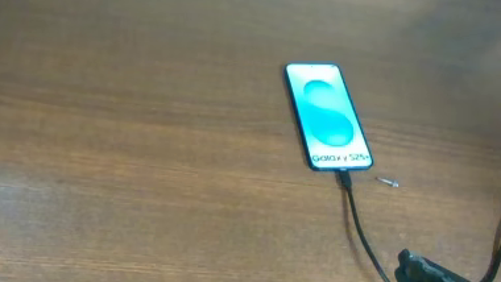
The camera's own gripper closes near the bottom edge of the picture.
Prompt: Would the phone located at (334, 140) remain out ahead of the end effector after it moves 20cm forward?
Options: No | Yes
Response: Yes

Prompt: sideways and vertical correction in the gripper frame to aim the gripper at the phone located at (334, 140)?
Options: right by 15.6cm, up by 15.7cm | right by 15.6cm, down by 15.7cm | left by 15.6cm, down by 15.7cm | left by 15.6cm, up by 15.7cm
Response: right by 15.6cm, down by 15.7cm

